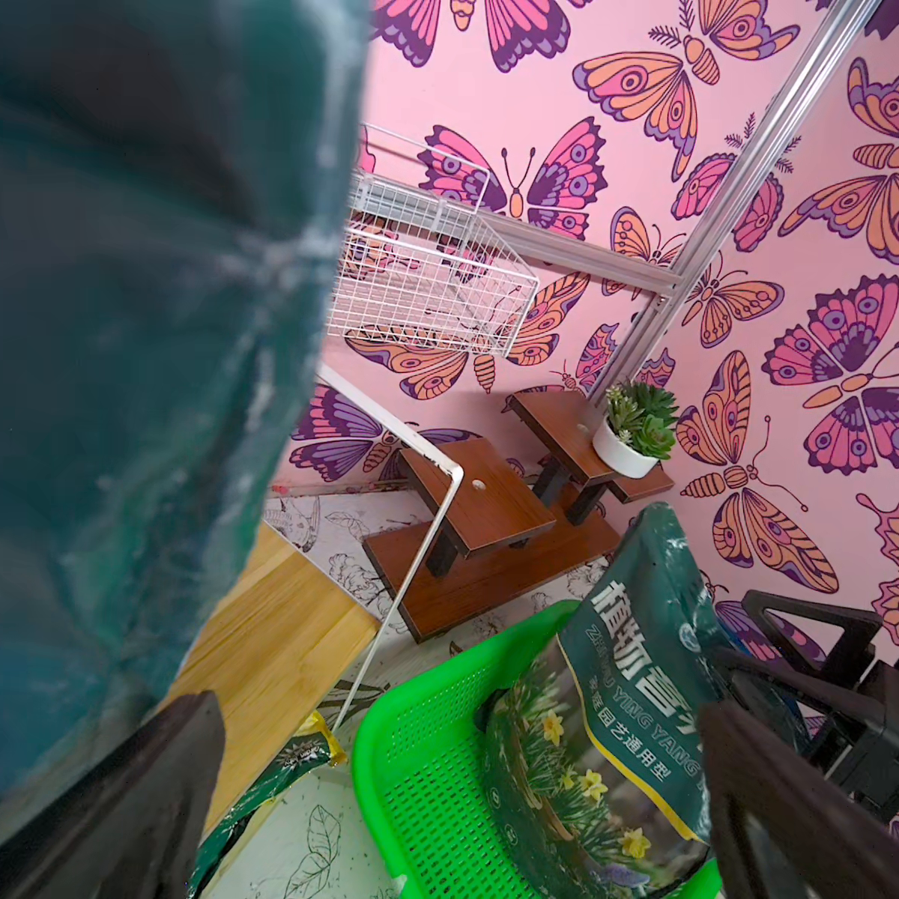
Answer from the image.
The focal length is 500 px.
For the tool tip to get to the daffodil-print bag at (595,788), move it 0.105 m to the right, 0.314 m down and 0.173 m forward.
